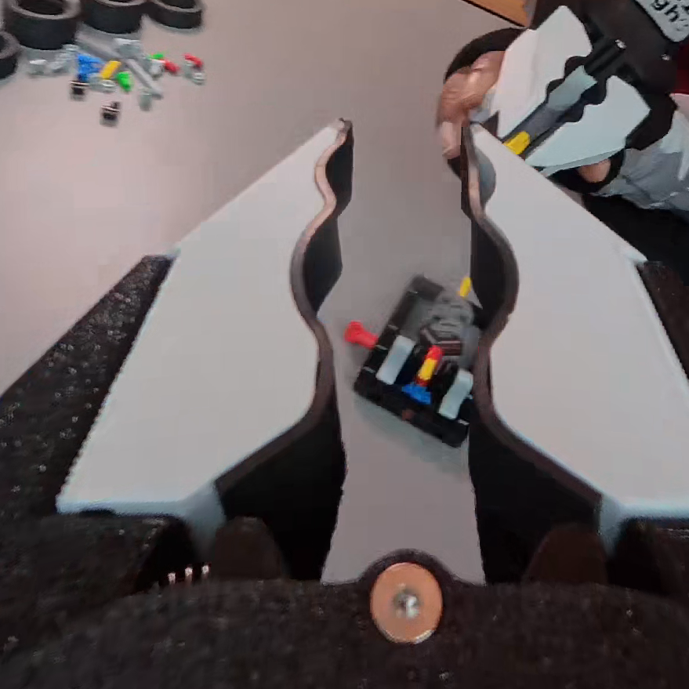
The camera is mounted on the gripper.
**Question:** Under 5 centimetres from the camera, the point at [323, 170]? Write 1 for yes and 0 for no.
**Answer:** 0

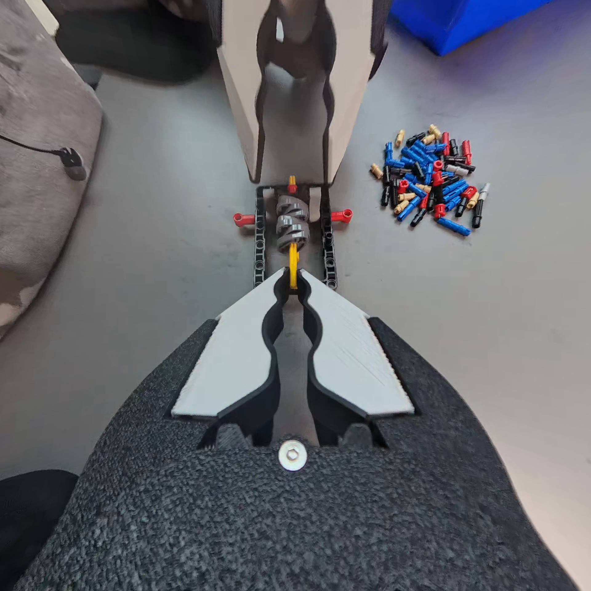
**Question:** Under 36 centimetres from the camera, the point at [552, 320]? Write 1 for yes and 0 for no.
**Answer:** 1

